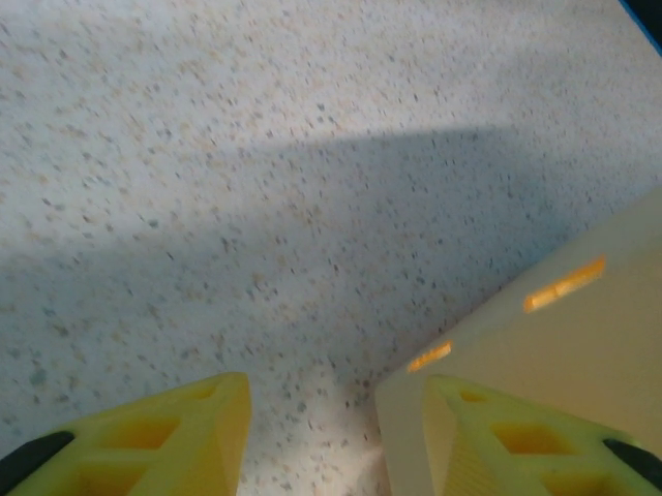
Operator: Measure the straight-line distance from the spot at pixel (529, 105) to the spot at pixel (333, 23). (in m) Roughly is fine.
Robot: 0.16 meters
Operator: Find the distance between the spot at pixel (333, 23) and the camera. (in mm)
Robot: 252 millimeters
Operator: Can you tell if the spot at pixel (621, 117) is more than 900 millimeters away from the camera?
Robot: no
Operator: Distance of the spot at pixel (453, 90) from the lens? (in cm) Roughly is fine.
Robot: 27 centimeters
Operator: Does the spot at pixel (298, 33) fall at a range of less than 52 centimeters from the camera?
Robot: yes
